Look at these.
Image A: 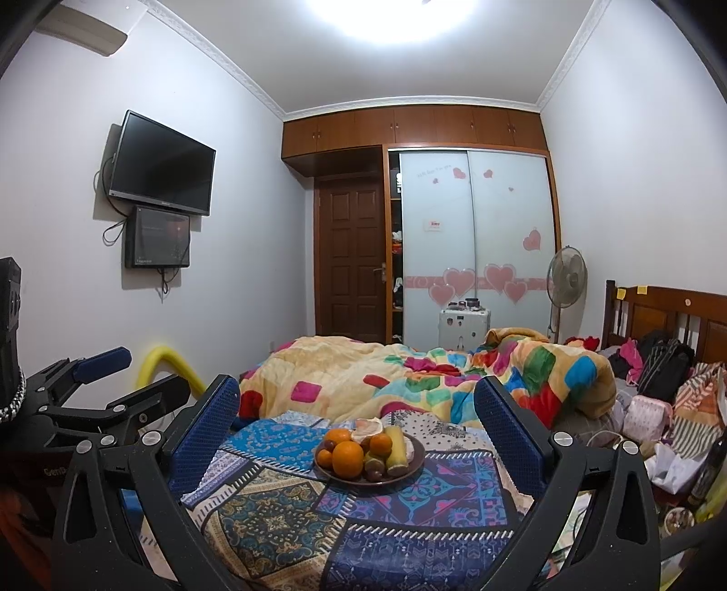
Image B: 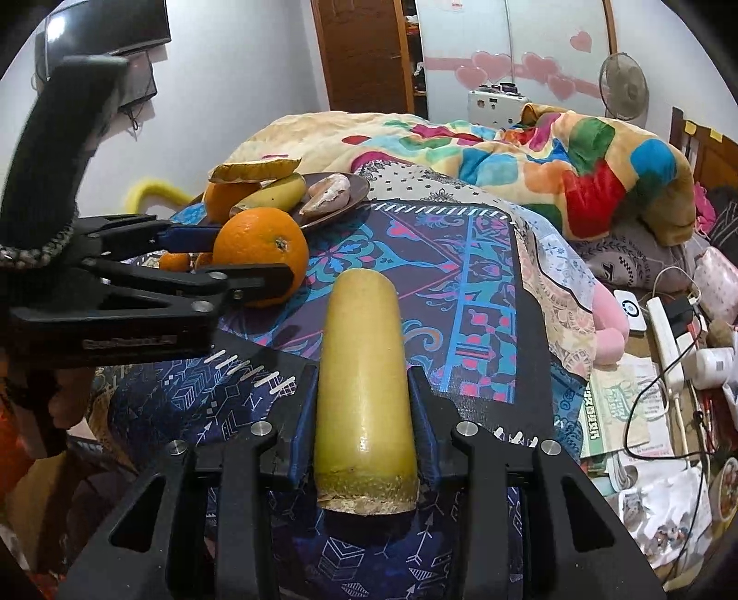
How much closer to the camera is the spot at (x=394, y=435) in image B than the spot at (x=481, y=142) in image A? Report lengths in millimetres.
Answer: 1916 millimeters.
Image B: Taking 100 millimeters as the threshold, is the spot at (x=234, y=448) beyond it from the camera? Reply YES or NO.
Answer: NO.
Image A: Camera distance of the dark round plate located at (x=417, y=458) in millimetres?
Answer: 428 millimeters.
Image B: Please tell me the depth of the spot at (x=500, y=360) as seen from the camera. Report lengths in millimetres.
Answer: 127 millimeters.
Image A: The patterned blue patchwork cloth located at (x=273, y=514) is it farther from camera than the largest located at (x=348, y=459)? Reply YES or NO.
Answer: NO.
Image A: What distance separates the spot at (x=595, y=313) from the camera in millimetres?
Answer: 1423 millimeters.
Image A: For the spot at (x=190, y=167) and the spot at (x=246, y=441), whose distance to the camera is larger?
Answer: The spot at (x=190, y=167).
